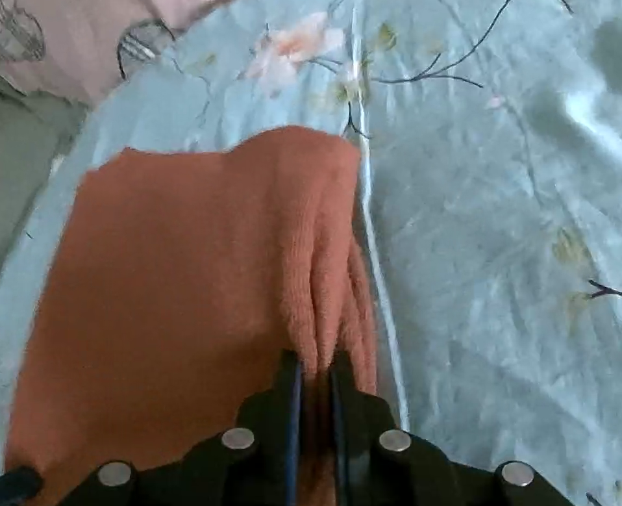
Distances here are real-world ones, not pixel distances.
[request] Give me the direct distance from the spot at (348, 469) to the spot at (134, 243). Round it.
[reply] 19 cm
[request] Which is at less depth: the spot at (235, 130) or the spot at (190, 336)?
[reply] the spot at (190, 336)
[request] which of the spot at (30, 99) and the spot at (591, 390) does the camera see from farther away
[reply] the spot at (30, 99)
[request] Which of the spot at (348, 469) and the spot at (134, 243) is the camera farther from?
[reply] the spot at (134, 243)
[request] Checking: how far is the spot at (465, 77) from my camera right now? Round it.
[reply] 19 cm
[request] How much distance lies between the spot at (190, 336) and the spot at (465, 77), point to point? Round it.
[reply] 19 cm
